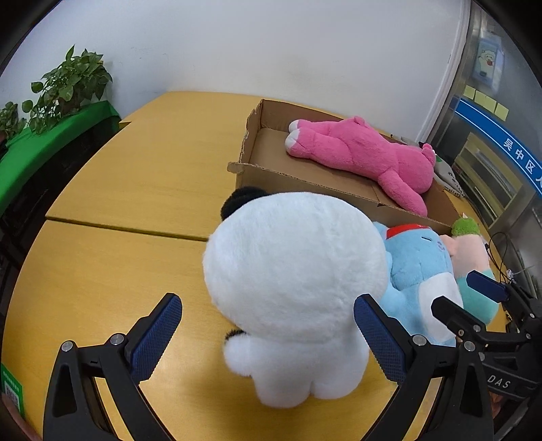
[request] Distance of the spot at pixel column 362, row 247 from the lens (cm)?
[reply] roughly 13.0 cm
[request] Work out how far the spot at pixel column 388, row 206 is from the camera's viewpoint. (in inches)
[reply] roughly 9.0 in
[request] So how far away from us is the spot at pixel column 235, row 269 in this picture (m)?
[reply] roughly 0.130 m
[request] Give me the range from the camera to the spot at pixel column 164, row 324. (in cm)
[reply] roughly 8.5 cm
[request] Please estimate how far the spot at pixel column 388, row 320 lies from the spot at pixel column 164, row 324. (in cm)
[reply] roughly 10.6 cm
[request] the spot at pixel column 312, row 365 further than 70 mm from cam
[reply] yes
